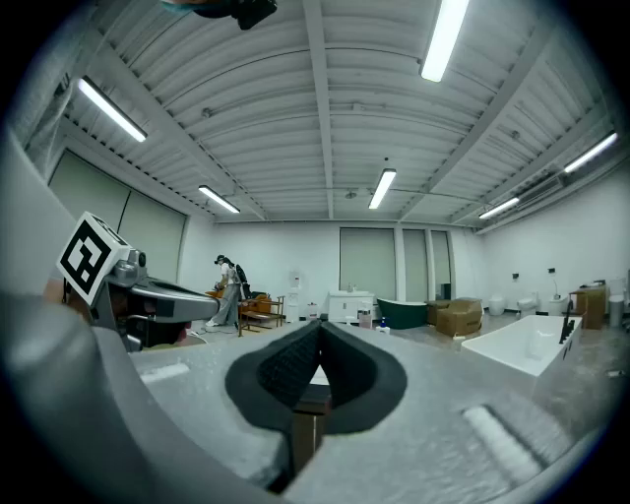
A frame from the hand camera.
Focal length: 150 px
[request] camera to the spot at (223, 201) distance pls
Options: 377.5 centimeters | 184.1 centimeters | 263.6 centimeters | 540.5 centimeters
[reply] 263.6 centimeters
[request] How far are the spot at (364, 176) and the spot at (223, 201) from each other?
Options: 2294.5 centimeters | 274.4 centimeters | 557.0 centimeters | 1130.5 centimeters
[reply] 274.4 centimeters
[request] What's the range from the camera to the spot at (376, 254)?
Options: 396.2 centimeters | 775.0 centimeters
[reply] 396.2 centimeters
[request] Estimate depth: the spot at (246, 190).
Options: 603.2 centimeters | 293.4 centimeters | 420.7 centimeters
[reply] 293.4 centimeters
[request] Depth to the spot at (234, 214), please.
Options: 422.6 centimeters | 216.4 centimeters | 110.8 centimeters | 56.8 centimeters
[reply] 422.6 centimeters
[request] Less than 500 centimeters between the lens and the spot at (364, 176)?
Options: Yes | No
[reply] Yes
